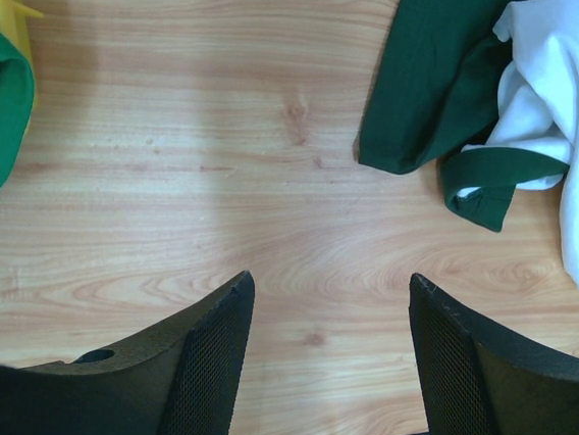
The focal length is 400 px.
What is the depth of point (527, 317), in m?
0.370
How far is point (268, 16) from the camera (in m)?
0.238
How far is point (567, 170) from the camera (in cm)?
26.9
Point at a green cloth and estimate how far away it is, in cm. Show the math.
Position in the image: (431, 105)
Opposite edges: (385, 48), (496, 85)
Apparent size = √((496 − 385)² + (85 − 48)²) = 117 px
Actual size ≈ 8.1 cm
Distance from the camera = focal length × actual size / apparent size = 400 × 8.1 / 117 = 27.7 cm
